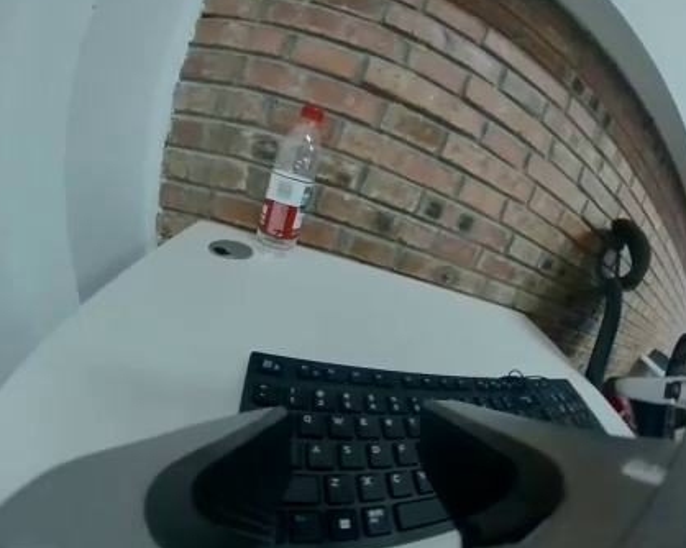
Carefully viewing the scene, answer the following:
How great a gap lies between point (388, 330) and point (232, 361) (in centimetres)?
18.9

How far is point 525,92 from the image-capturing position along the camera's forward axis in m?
0.358

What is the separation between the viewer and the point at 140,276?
234mm

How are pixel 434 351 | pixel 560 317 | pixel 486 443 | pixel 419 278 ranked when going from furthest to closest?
pixel 560 317 > pixel 419 278 > pixel 434 351 > pixel 486 443

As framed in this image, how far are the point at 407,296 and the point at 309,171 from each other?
25.6cm

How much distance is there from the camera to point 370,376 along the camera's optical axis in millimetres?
189

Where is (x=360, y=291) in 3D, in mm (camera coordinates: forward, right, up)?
(377, 26, -26)

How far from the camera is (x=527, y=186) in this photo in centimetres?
44.0

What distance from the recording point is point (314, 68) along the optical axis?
0.337 metres

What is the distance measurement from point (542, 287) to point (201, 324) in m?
0.742

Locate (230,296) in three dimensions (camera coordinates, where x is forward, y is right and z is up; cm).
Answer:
(26.1, -12.4, -2.4)

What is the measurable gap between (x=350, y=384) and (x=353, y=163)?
1.169 feet

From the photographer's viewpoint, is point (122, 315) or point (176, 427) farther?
point (122, 315)

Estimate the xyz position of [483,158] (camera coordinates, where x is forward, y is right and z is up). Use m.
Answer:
(0.413, 0.263, 0.222)

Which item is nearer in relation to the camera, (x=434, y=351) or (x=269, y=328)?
(x=269, y=328)

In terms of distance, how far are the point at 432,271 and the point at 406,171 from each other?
211 mm

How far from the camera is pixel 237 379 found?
0.568ft

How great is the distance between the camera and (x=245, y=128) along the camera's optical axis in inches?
14.46

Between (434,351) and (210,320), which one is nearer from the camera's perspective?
(210,320)

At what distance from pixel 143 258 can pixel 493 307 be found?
2.170ft

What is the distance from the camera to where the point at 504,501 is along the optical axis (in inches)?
1.58

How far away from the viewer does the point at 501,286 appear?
21.18 inches

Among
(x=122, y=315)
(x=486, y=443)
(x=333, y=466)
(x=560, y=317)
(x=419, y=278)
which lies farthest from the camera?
(x=560, y=317)
